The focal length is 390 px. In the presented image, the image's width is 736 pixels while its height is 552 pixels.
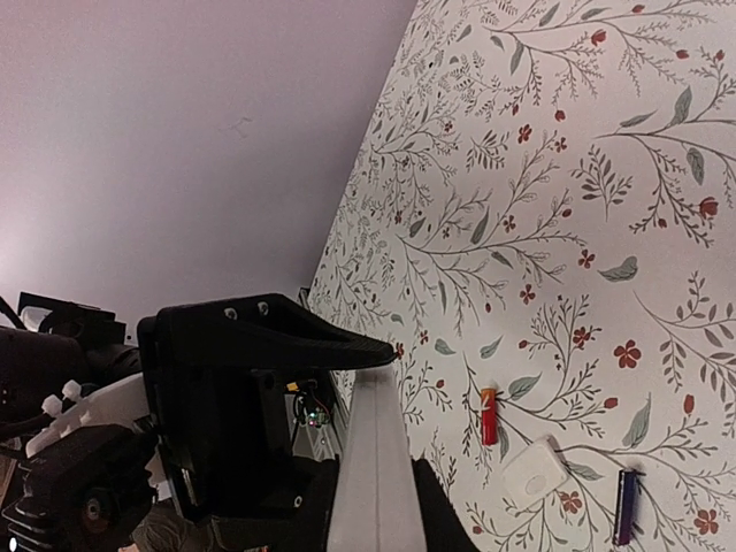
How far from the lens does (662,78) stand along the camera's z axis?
17.9 cm

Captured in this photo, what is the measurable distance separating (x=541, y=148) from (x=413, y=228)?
186 millimetres

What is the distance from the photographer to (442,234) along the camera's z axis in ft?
1.261

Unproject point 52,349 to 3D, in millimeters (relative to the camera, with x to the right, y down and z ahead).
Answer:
(-160, 38, 151)

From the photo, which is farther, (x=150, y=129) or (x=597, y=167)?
(x=150, y=129)

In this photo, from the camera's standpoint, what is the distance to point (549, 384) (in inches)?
9.16

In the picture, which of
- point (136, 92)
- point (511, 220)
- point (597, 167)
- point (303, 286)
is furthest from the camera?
point (303, 286)

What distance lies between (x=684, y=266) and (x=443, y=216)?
9.86 inches

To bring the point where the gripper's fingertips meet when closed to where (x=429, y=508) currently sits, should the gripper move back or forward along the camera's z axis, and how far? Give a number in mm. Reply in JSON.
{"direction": "back", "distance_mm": 25}

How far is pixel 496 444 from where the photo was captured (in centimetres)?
26.1

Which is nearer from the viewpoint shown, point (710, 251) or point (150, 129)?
point (710, 251)

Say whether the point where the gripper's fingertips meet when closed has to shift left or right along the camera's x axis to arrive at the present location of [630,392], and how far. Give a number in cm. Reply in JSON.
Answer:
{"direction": "right", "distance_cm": 14.3}

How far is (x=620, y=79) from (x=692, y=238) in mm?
126

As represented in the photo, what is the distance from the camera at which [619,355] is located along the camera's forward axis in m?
0.190

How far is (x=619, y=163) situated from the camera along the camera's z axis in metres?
0.210

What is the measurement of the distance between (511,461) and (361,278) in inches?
13.38

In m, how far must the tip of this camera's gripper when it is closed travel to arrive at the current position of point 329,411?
0.473

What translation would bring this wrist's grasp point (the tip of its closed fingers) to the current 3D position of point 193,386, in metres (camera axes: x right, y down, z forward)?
(-0.071, -0.008, 0.048)

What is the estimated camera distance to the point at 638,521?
0.482ft

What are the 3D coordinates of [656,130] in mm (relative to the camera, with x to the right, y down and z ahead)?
(175, -88, 185)

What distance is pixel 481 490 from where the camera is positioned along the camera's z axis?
0.850 ft

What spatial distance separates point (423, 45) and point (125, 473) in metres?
0.595

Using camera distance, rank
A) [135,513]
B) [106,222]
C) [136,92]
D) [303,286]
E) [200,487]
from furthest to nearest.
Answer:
1. [303,286]
2. [106,222]
3. [136,92]
4. [200,487]
5. [135,513]

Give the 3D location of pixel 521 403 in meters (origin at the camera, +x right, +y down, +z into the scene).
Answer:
(0.105, 0.089, 0.249)

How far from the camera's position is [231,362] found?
0.436 ft

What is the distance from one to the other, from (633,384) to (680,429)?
3.9 cm

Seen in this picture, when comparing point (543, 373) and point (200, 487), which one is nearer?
point (200, 487)
